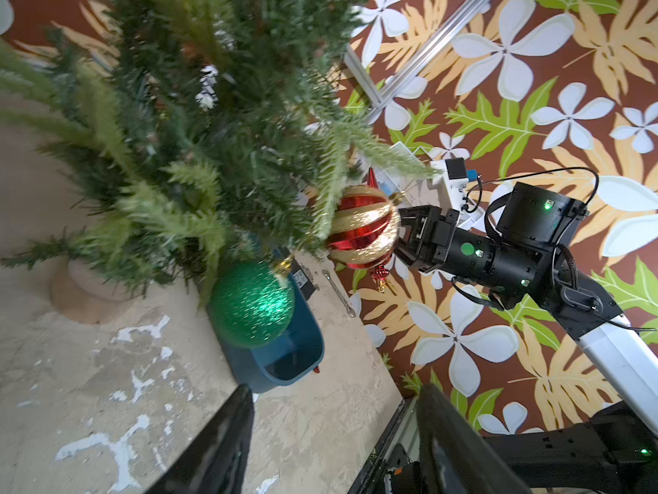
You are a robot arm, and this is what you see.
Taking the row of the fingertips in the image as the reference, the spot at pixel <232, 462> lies below it.
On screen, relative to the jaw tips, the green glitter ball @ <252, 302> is higher.
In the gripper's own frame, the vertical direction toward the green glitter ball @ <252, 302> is down.
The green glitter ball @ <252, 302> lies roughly 9.7 centimetres from the fingertips.
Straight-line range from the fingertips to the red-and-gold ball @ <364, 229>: 15.7 centimetres.
